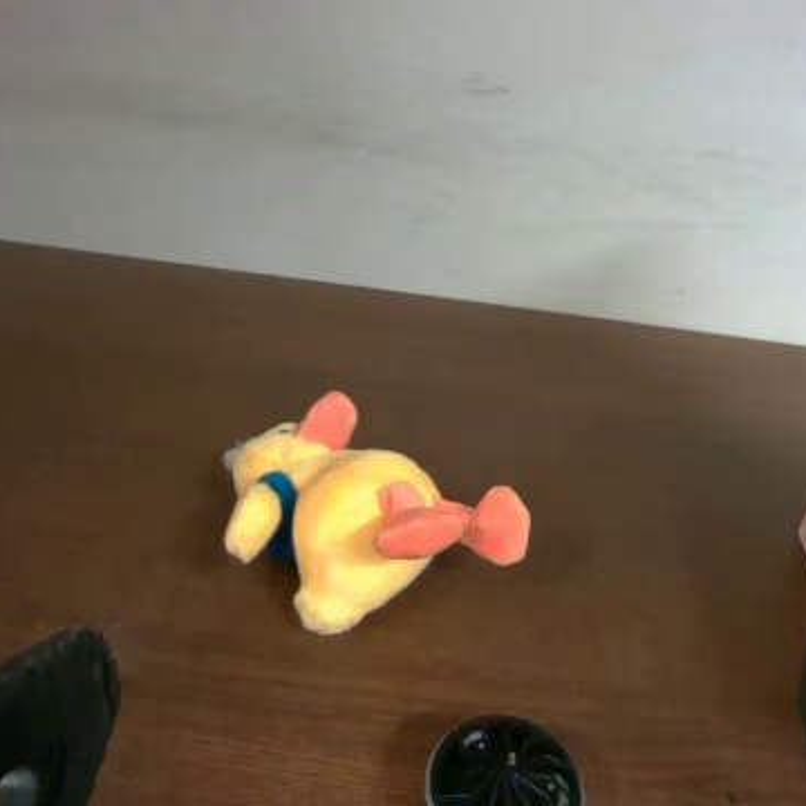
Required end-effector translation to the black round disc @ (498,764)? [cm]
right: 1.4 centimeters, then down: 14.2 centimeters, then forward: 9.3 centimeters

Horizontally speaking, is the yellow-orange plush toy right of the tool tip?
no

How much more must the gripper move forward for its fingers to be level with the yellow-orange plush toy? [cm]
17.7 centimeters

